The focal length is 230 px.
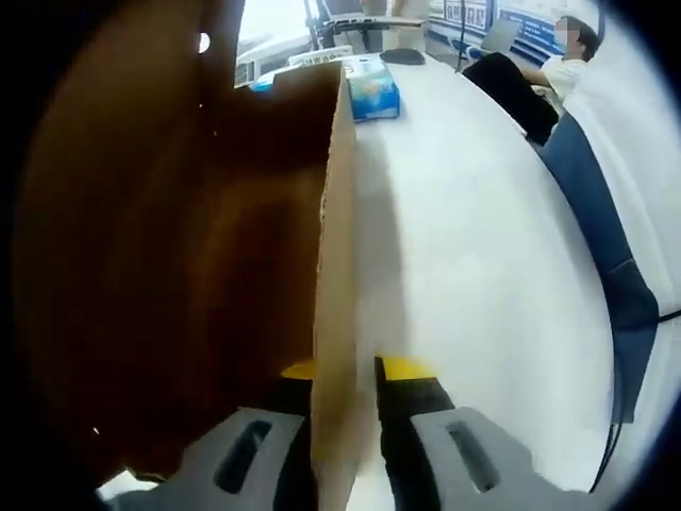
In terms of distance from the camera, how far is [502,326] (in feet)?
0.39

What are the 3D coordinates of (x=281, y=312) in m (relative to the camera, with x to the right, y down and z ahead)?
(-0.049, 0.038, 0.144)

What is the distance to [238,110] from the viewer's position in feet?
0.51

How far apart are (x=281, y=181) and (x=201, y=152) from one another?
0.297 ft

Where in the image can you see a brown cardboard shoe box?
(160,266)

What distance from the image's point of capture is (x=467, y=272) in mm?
139

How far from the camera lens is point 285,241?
0.17m

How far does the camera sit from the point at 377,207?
0.17m

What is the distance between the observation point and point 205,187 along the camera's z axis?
174 mm

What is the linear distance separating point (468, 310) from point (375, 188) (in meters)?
0.12

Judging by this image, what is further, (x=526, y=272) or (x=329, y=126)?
(x=329, y=126)

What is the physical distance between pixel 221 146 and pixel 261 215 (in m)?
0.10

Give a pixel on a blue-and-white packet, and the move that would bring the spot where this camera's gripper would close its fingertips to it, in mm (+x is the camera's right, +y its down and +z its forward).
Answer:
(375,87), offset (26, -236, 69)

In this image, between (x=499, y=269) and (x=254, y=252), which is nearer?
(x=499, y=269)

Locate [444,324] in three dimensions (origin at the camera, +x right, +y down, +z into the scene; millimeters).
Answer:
(57, 42, 127)

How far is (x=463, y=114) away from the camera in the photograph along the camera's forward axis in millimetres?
225

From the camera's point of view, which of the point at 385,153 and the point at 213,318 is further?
the point at 385,153

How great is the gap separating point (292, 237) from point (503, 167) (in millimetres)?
214

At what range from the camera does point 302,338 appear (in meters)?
0.14
